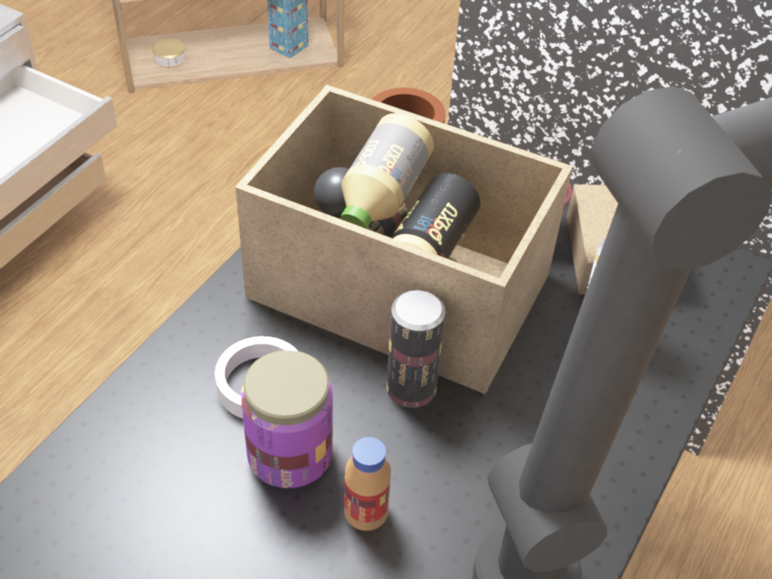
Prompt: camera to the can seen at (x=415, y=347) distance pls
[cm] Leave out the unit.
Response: 102.8

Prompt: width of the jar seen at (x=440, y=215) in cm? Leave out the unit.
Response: 6.1

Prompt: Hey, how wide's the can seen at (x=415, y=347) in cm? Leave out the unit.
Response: 5.1

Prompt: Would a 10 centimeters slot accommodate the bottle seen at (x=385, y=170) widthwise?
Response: yes

